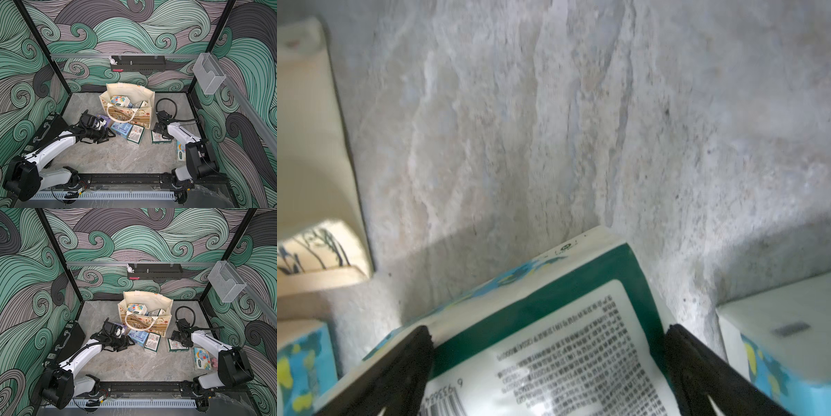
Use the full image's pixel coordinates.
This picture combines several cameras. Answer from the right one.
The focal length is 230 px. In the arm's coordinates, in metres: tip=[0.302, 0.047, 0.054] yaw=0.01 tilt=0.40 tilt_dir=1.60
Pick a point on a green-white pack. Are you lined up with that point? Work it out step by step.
Green-white pack: at (547, 323)
Going straight down, the gripper lands at: (545, 338)
Offset right in the picture ≈ 0.001 m
Offset up in the picture ≈ 0.012 m
Picture right, in the arm's axes = (cos(yaw), sin(yaw)) = (cos(0.01), sin(0.01)) = (1.000, 0.010)
Picture up, in the arm's axes = (-sin(yaw), cos(yaw)) = (-0.010, 1.000)
Move = offset right * picture right + offset up * picture up = 0.001 * (1.000, 0.010) + 0.012 * (-0.010, 1.000) = (0.001, 0.012) m
New position = tip + move = (0.302, 0.047) + (0.001, 0.012) = (0.303, 0.059) m
Length of the move = sqrt(0.001^2 + 0.012^2) = 0.012 m
Lined up (within 0.02 m)? 0.012 < 0.02, so yes
